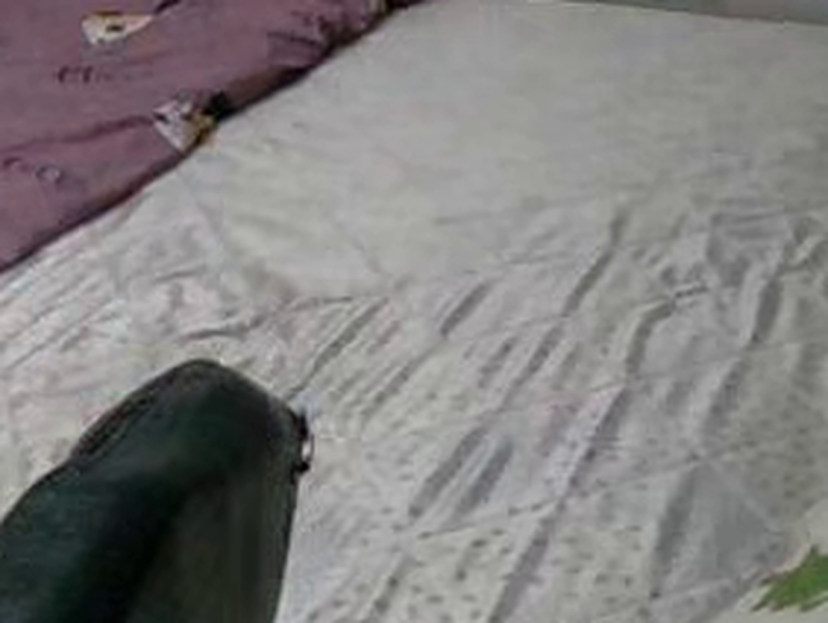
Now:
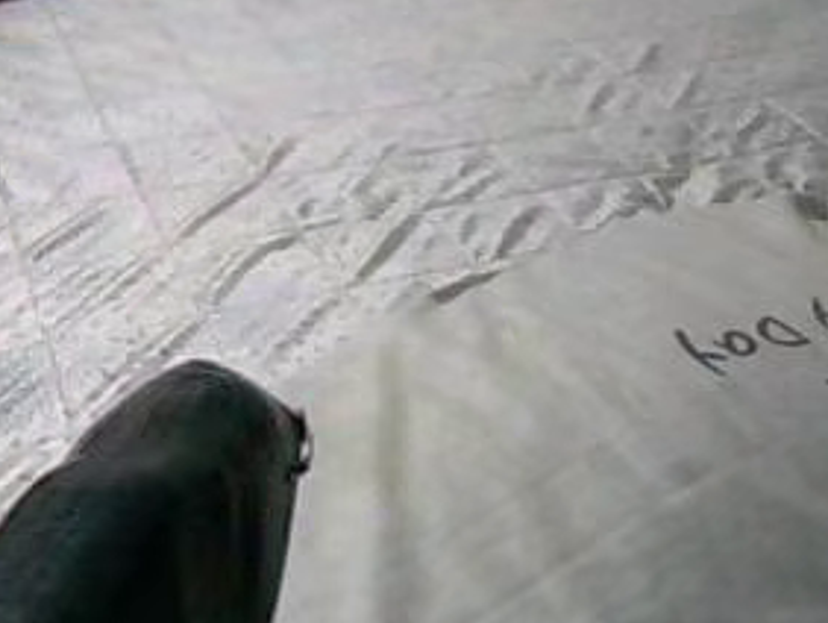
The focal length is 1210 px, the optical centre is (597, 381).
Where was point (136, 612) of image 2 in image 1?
on the gripper
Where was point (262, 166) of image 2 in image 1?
[608, 236]
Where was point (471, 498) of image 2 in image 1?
out of view
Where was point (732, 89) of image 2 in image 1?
out of view
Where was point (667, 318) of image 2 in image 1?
out of view
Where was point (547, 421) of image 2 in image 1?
out of view
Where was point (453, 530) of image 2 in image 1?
out of view
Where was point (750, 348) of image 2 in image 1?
out of view
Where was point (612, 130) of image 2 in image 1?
out of view
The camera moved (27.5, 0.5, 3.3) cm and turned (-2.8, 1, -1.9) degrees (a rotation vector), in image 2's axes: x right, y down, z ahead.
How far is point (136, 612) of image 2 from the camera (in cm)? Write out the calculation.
Same point in image 1: it moves with the camera, so can't triangulate
Depth by eye ≈ 6.8 cm
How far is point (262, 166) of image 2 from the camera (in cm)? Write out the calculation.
Same point in image 1: (608, 236)
Lens distortion: small
With the camera's turn undone = (608, 236) rotated by (2.8, -1, 1.9) degrees = (593, 176)
Parallax in x = 593 - 262 = 331 px
Pixels from centre = 593 - 597 = -4 px
Depth = (focal length * move right - pixels from centre * move ahead) / parallax = (1210 * 27.5 - (-4) * 3.3) / 331 = (33275 - (-13.2)) / 331 = 33288.2 / 331 = 100.6 cm
